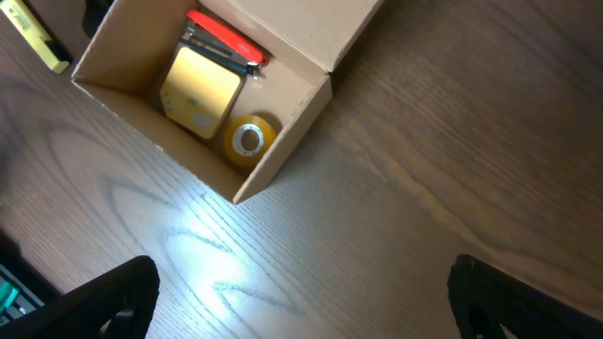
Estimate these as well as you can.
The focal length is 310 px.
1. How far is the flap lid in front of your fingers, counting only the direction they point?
Around 19.0 cm
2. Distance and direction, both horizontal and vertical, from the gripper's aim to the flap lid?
Right: 1.4 cm, up: 7.4 cm
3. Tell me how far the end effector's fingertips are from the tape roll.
Around 26.0 cm
